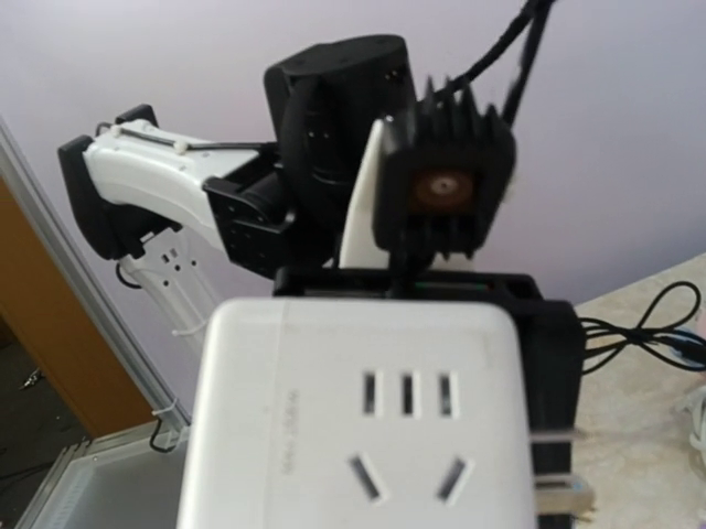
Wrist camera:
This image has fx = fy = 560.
If you measured from the camera, how much farther would pixel column 160, row 97 be than the socket near column 364, row 419 in cm? Format: JSON Answer: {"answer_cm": 58.3}
Is pixel column 67, row 71 less than 30 centimeters out from the lens? Format: JSON Answer: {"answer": false}
Check whether the distance from the camera to pixel column 573, row 87 is below 100 centimeters. Format: JSON Answer: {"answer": true}
Looking at this photo, is pixel column 217, row 276 or pixel column 241, row 57 farther from where the picture was taken? Format: JSON Answer: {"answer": "pixel column 217, row 276"}
Pixel column 282, row 98 is how far from the camera in cm? Format: JSON Answer: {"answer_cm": 25.6}
How far is it from the socket near column 364, row 419 over to pixel column 282, row 98 in cm? Format: JSON Answer: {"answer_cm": 20.2}
